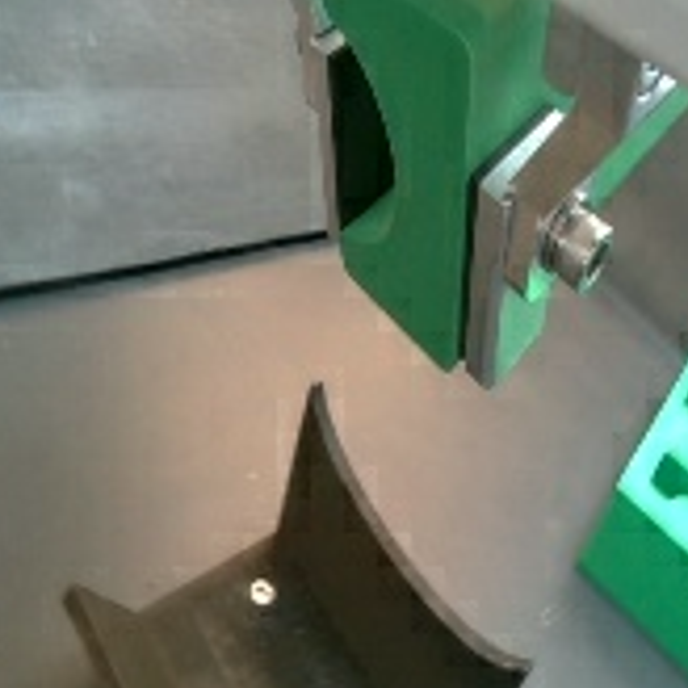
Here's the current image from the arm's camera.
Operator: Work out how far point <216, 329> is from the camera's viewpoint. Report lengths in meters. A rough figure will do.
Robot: 0.40 m.
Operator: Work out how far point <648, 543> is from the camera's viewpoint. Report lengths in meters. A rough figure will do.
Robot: 0.33 m.
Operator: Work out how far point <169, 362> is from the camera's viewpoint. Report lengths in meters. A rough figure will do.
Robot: 0.37 m.
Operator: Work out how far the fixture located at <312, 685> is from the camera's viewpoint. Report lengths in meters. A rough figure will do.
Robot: 0.26 m.
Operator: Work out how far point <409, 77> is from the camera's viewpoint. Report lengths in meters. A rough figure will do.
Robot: 0.11 m.
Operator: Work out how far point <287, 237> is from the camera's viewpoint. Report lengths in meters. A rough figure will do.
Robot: 0.48 m.
